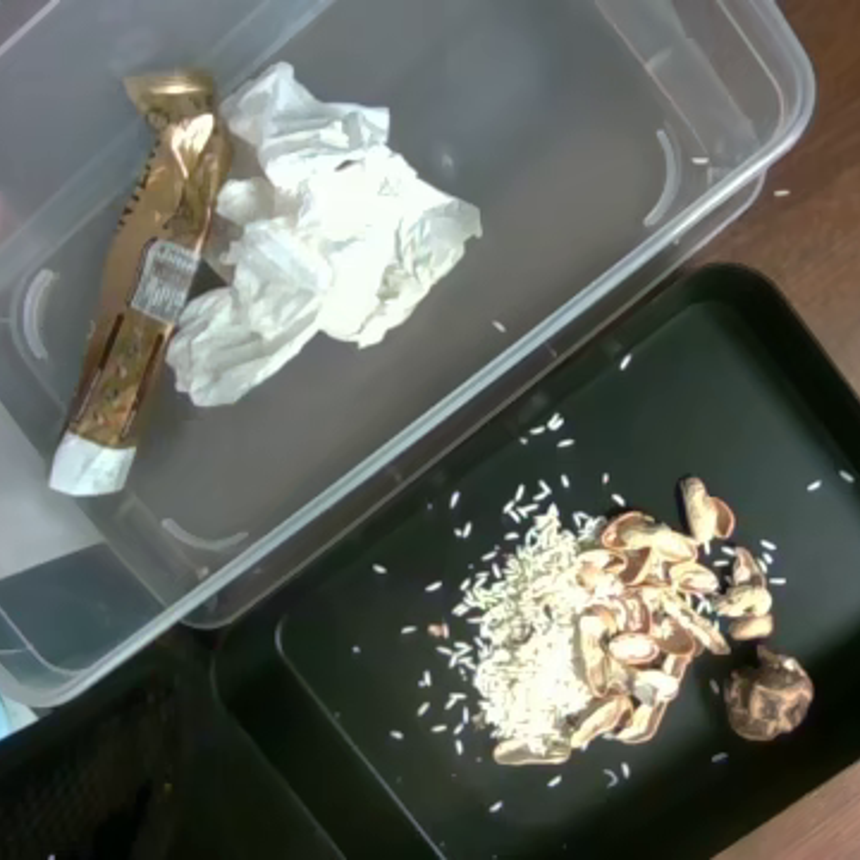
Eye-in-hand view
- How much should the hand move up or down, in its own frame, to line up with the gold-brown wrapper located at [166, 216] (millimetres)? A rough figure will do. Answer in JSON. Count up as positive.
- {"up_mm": 21}
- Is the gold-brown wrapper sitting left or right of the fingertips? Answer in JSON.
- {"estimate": "left"}
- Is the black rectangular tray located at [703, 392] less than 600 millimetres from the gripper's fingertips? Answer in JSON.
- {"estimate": true}
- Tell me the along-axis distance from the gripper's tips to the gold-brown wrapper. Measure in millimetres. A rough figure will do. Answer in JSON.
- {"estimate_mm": 237}
